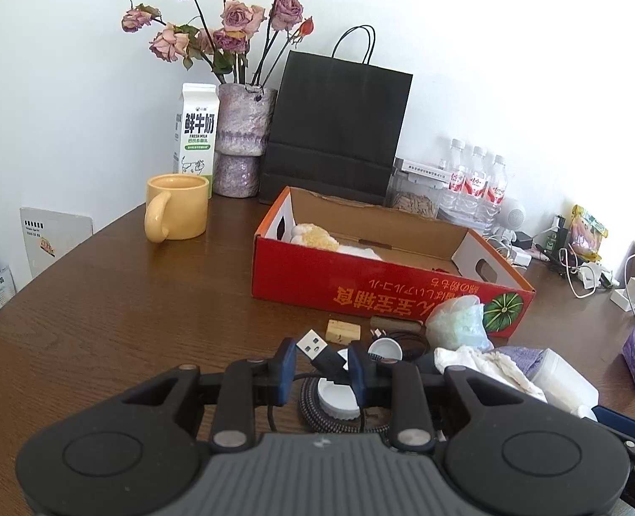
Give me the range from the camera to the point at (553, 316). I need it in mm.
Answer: The point at (553, 316) sits about 416 millimetres away.
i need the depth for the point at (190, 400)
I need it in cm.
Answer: The depth is 7.8 centimetres.
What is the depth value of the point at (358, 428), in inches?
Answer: The depth is 7.3 inches.
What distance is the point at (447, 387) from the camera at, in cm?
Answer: Roughly 8.6 centimetres.
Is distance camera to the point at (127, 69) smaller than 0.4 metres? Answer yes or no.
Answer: No
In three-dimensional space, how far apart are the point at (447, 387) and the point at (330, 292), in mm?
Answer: Roughly 232 millimetres.
